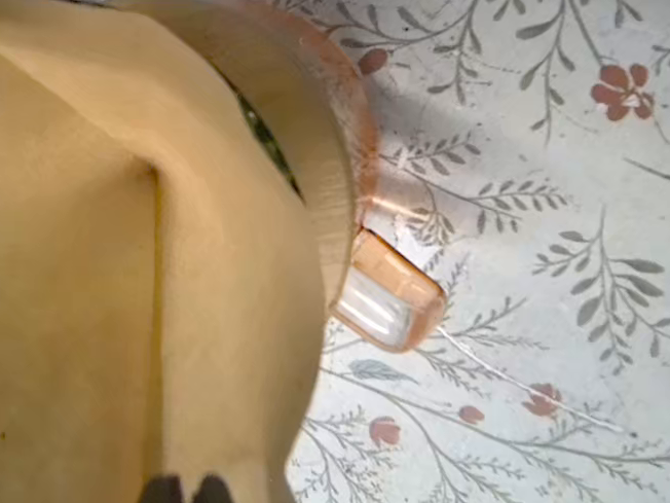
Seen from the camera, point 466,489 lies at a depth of 29.4 cm.
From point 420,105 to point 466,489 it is 13.7 cm.
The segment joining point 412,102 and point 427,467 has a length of 13.1 cm.
